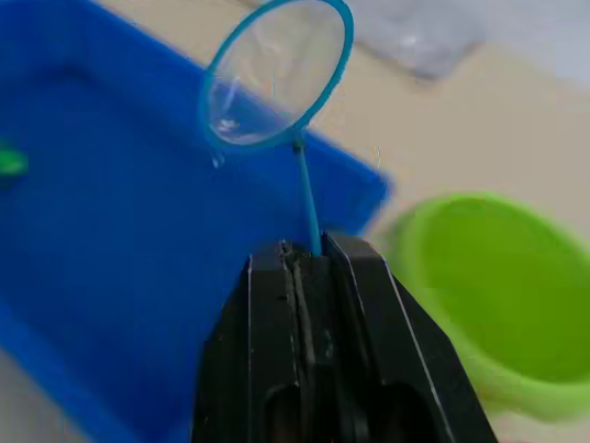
Could you check if the spot at pixel [581, 268] is closer to the camera than 120 mm? Reply YES or NO.
NO.
Estimate how far from the lens the spot at pixel [388, 308] is.
65 mm.
How far off is the spot at pixel [264, 264] from whoever took this picture?
75 mm.
What's the depth of the spot at pixel [236, 301] in this frame?
68 mm.
